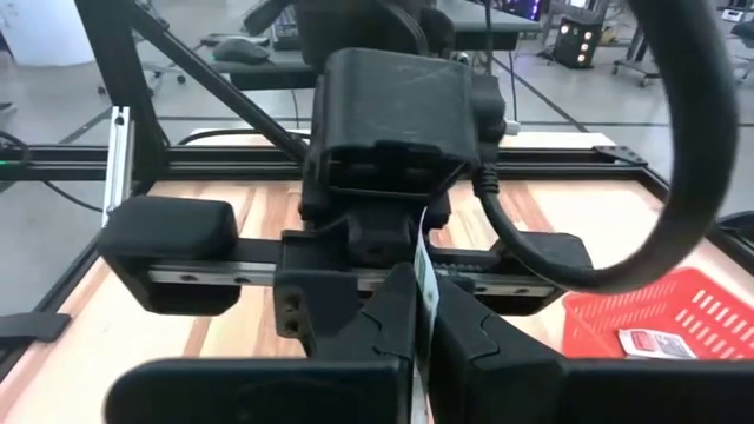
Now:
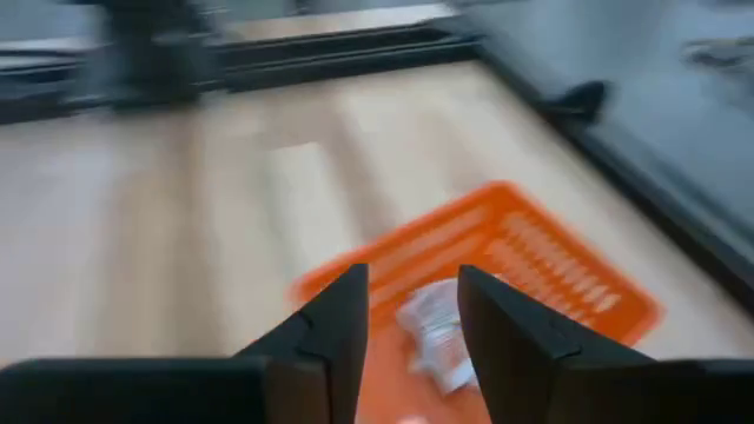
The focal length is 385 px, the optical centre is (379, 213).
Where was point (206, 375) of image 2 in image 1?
on the gripper
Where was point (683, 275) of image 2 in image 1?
out of view
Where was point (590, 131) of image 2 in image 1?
[751, 249]
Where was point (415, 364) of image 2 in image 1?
hidden
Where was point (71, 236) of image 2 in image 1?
hidden
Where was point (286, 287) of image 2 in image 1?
hidden
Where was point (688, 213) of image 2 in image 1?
out of view
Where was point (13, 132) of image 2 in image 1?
hidden
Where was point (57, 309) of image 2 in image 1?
hidden
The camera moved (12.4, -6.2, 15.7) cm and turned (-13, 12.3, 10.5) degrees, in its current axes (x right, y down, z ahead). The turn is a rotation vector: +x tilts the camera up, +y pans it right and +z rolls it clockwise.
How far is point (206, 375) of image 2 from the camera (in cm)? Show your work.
Match in image 1: it moves with the camera, so can't triangulate
Depth by eye ~ 3.5 cm
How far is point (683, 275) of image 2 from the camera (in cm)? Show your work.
Match in image 1: out of view, so can't triangulate
Depth by eye ~ 27.1 cm
